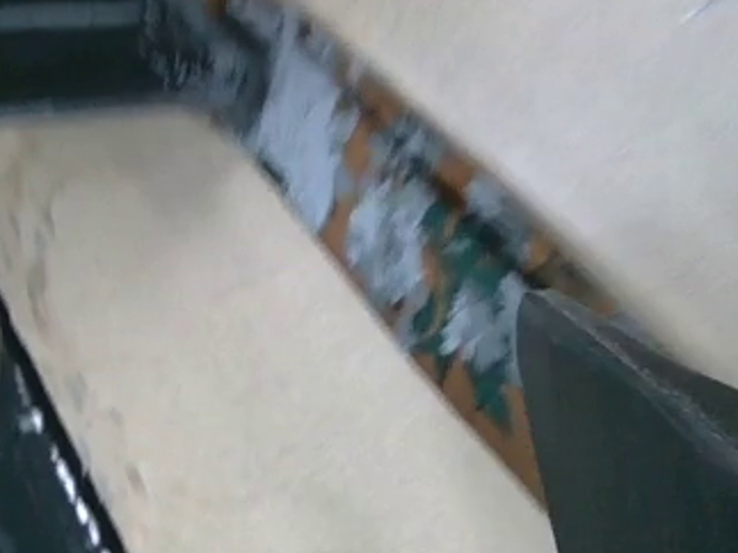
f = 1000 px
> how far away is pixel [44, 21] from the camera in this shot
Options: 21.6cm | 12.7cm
21.6cm
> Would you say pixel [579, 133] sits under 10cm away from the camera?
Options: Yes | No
No
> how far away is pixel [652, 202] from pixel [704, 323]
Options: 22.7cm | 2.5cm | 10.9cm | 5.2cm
2.5cm
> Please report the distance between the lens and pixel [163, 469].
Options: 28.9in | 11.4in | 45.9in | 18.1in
11.4in
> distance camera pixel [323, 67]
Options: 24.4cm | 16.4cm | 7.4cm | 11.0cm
24.4cm
